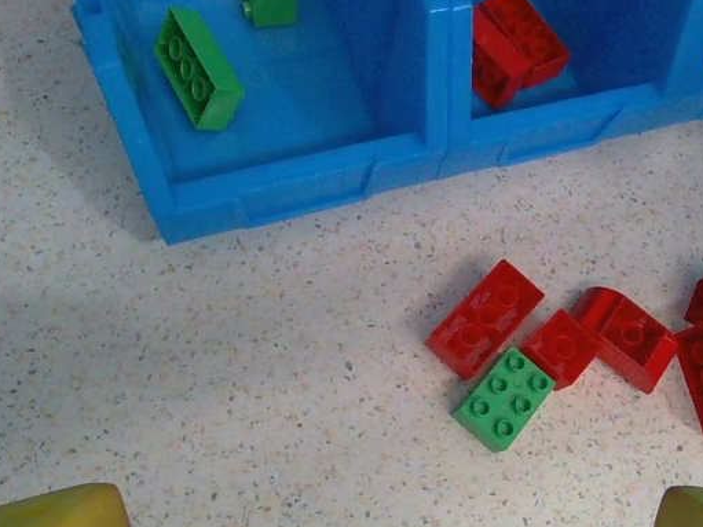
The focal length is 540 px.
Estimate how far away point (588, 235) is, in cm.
34.2
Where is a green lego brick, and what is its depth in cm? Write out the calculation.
Pixel: (501, 405)
Endpoints: (475, 436), (535, 366)
Apparent size = √((535 - 475)² + (436 - 366)²) = 92 px
Real size ≈ 5.0 cm
Depth = focal length · real size / apparent size = 540 · 5.0 / 92 = 29.3 cm
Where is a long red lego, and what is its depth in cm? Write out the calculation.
Pixel: (501, 302)
Endpoints: (446, 361), (524, 277)
Apparent size = √((524 - 446)² + (361 - 277)²) = 115 px
Real size ≈ 6.6 cm
Depth = focal length · real size / apparent size = 540 · 6.6 / 115 = 31.0 cm
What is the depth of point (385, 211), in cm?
32.8
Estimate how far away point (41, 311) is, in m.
0.281
